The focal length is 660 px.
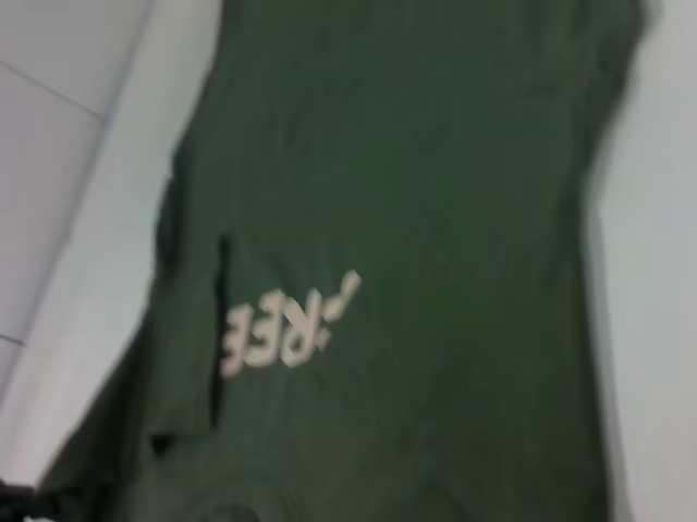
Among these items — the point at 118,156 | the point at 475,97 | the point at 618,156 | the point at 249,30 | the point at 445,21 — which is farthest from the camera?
the point at 118,156

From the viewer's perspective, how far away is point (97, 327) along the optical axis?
0.729m

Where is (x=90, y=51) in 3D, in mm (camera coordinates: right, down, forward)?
(-431, -348, 1089)

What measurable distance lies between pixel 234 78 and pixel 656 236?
55.2 cm

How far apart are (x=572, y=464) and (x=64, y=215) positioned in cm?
92.8

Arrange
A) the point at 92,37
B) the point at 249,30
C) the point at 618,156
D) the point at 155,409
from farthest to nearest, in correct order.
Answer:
the point at 92,37
the point at 249,30
the point at 155,409
the point at 618,156

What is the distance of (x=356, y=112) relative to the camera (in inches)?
19.55

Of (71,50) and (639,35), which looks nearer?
(639,35)

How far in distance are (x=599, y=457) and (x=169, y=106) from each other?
2.492ft

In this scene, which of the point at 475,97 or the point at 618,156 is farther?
the point at 475,97

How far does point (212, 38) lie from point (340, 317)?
1.897 ft

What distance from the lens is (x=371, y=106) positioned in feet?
1.587

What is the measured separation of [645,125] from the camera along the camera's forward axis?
11.83 inches

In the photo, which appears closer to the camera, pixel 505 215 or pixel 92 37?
pixel 505 215

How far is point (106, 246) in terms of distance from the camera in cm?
82.5

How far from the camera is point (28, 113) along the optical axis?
100.0 centimetres

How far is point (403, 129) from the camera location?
0.439 metres

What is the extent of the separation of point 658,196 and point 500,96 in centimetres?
12.6

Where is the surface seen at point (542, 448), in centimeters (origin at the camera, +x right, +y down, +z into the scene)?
(7.6, 7.5, 26.9)

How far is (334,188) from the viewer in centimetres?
47.2

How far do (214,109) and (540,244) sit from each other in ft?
1.692

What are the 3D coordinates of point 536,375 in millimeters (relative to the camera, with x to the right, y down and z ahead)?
(78, 48, 283)

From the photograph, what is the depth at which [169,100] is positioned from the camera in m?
0.882
